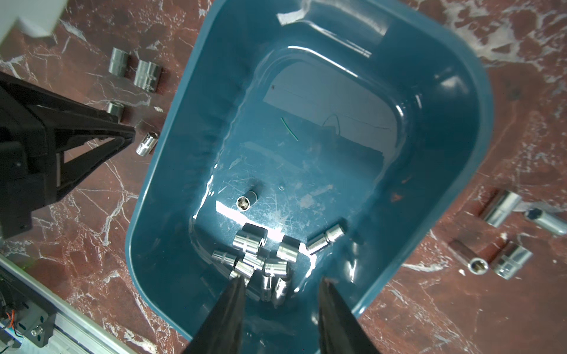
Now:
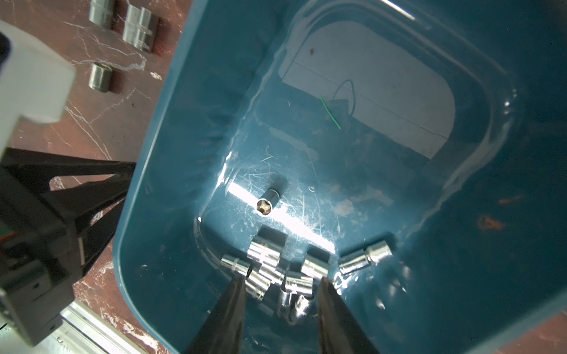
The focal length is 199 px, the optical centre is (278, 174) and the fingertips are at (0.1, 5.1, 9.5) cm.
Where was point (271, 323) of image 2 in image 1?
[258, 309]
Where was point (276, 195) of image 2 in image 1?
[255, 196]
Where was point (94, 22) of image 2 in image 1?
[111, 73]
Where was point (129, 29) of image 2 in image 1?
[139, 77]
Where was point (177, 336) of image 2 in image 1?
[182, 318]
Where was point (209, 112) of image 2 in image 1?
[200, 132]
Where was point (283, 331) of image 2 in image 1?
[269, 316]
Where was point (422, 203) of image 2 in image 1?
[363, 192]
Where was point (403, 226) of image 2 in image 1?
[351, 212]
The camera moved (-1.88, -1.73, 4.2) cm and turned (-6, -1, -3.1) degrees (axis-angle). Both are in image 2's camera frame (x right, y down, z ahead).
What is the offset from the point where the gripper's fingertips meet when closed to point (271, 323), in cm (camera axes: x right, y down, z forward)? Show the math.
Same point in image 1: (258, 309)
Lens distortion: small
Without the rotation = (258, 309) rotated by (6, 1, 3.1) degrees = (256, 279)
Parallax in y = 279 − 323 = -44 px
Pixels from centre = 279 − 174 = 105 px
Depth = (focal length × move down − pixels from centre × move ahead) / parallax = (199 × (-1.73) − 105 × 4.2) / (-44) = (-344.27 − 441) / (-44) = -785.27 / (-44) = 17.8 cm
Right of the camera ≈ -0.7 cm
Down from the camera ≈ 12.5 cm
Offset = (right, down, depth) − fingertips = (-0.7, 12.5, 17.8) − (0.1, 5.1, 9.5) = (-0.8, 7.4, 8.3) cm
Would closing now pinch that exact spot? no
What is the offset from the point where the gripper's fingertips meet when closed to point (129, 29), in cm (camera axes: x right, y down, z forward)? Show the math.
Same point in image 1: (139, 77)
Lens distortion: small
Without the rotation = (139, 77) rotated by (6, 1, 3.1) degrees = (142, 43)
Parallax in y = 43 − 29 = 14 px
Pixels from centre = 43 − 174 = -131 px
Depth = (focal length × move down − pixels from centre × move ahead) / parallax = (199 × (-1.73) − (-131) × 4.2) / 14 = (-344.27 − (-550.2)) / 14 = 205.93 / 14 = 14.7 cm
Right of the camera ≈ -11.1 cm
Down from the camera ≈ -10.0 cm
Offset = (right, down, depth) − fingertips = (-11.1, -10.0, 14.7) − (0.1, 5.1, 9.5) = (-11.2, -15.1, 5.2) cm
Would closing now pinch that exact spot? no
